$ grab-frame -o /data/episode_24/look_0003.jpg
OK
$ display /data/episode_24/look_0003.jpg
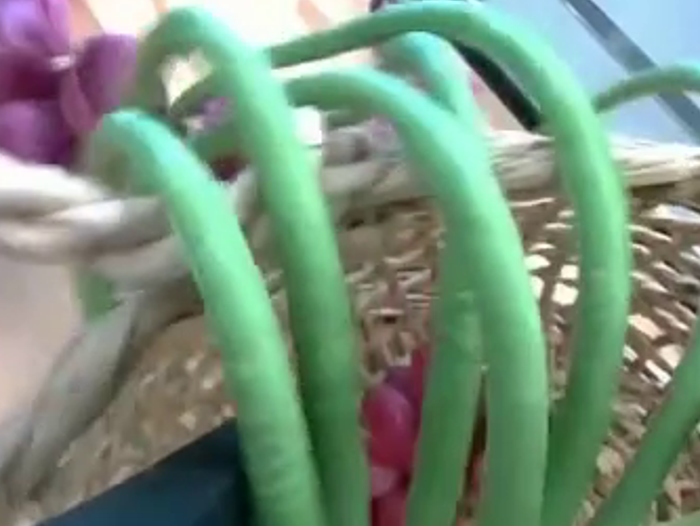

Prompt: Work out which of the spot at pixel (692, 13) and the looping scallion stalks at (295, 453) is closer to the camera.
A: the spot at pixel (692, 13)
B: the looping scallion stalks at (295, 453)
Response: B

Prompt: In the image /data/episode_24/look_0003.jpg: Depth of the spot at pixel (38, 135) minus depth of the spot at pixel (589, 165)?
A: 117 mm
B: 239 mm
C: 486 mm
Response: B

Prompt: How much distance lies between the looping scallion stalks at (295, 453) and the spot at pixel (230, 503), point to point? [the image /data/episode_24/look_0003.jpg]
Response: 8 mm

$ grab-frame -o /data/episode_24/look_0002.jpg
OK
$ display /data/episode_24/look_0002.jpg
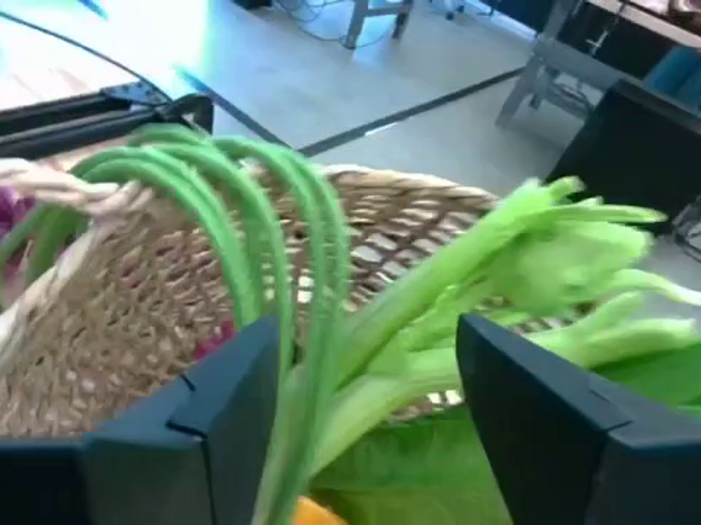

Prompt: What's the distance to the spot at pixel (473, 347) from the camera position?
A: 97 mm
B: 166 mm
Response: A

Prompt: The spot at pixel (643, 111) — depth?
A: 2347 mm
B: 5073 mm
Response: A

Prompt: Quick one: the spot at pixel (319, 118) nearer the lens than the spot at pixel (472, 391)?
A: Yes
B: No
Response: B

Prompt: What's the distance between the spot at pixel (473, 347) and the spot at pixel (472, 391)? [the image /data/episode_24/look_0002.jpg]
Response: 9 mm

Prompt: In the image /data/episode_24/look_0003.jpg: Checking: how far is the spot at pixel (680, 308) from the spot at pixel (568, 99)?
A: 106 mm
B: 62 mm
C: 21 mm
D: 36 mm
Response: A

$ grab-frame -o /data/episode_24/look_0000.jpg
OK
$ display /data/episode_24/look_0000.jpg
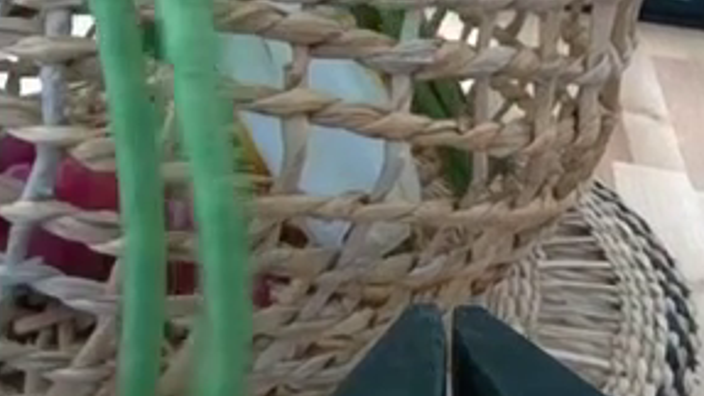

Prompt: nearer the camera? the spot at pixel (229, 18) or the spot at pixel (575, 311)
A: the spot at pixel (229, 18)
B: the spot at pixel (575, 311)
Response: A

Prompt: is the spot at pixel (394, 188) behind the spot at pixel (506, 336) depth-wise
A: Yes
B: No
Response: A

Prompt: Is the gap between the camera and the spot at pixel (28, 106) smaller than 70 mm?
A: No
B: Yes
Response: A

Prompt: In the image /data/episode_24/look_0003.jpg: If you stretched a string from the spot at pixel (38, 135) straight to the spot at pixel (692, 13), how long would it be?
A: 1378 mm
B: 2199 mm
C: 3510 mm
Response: B

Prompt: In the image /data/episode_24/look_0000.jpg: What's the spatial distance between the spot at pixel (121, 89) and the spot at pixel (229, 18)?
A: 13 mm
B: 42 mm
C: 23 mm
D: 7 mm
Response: C

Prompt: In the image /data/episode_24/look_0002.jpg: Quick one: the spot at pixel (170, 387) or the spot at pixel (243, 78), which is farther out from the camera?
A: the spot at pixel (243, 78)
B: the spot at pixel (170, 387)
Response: A

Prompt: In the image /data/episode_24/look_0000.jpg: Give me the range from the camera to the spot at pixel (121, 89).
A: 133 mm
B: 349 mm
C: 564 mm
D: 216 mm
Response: A

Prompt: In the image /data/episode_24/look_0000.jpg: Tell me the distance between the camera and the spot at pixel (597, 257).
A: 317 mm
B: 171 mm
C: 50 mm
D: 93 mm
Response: A

